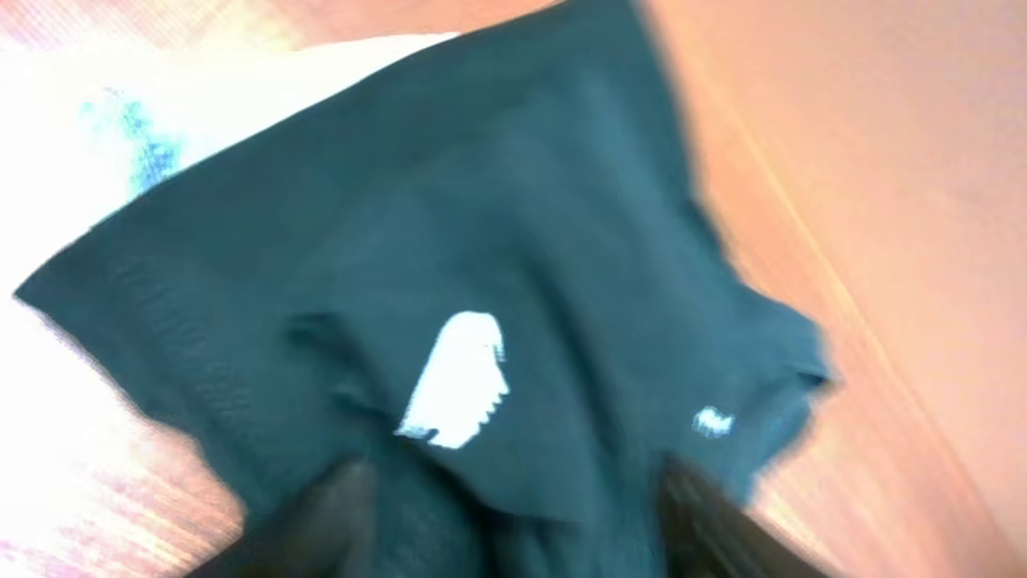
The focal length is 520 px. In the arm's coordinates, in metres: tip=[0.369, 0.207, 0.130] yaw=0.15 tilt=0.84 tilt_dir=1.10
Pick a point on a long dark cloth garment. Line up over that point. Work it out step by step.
Long dark cloth garment: at (461, 209)
Going straight down, the gripper lands at: (376, 440)
Offset right in the image: about 0.020 m
Offset up in the image: about 0.074 m
Image right, in the arm's axes = (cos(yaw), sin(yaw)) = (cos(0.15), sin(0.15)) = (0.989, 0.149)
Image up, in the arm's axes = (-sin(yaw), cos(yaw)) = (-0.149, 0.989)
Move = offset right * image right + offset up * image up = 0.020 * (0.989, 0.149) + 0.074 * (-0.149, 0.989) = (0.009, 0.076) m
Goal = tip + move = (0.369, 0.207) + (0.009, 0.076) = (0.378, 0.283) m
Length of the move = sqrt(0.009^2 + 0.076^2) = 0.077 m
Lined up before the move (within 0.02 m)? 0.077 >= 0.02, so no
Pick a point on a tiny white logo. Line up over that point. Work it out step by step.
Tiny white logo: at (711, 423)
Going straight down, the gripper lands at: (376, 440)
Offset right in the image: about 0.132 m
Offset up in the image: about 0.002 m
Image right, in the arm's axes = (cos(yaw), sin(yaw)) = (cos(0.15), sin(0.15)) = (0.989, 0.149)
Image up, in the arm's axes = (-sin(yaw), cos(yaw)) = (-0.149, 0.989)
Move = offset right * image right + offset up * image up = 0.132 * (0.989, 0.149) + 0.002 * (-0.149, 0.989) = (0.130, 0.022) m
Goal = tip + move = (0.369, 0.207) + (0.130, 0.022) = (0.499, 0.229) m
Length of the move = sqrt(0.130^2 + 0.022^2) = 0.132 m
Lined up before the move (within 0.02 m)? 0.132 >= 0.02, so no
